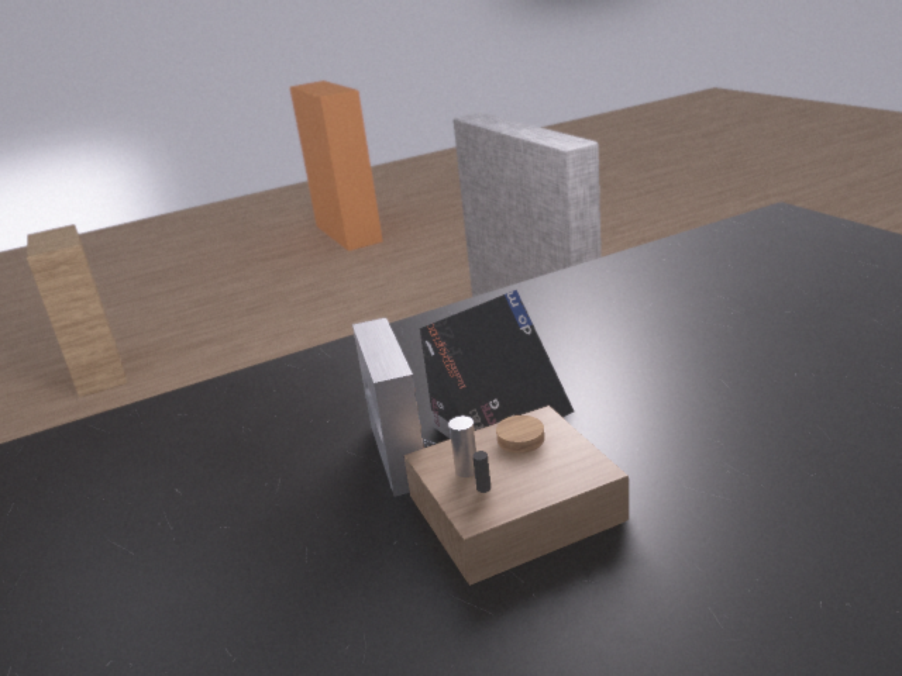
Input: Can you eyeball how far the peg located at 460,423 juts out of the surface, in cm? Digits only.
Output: 3.5
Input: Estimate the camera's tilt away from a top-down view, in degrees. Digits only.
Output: 63
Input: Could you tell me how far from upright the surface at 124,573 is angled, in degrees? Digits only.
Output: 90
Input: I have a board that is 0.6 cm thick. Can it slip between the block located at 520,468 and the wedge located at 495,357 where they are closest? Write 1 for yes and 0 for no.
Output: 1
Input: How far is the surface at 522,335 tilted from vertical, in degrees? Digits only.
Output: 35
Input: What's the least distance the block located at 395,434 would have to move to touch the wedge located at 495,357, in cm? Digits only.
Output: 2.0
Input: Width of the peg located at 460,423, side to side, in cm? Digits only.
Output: 1.4
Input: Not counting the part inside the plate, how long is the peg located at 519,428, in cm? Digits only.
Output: 0.8
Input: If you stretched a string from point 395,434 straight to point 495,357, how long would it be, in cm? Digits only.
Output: 11.0
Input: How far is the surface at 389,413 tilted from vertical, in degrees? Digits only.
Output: 0
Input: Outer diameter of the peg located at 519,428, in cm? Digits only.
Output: 3.1
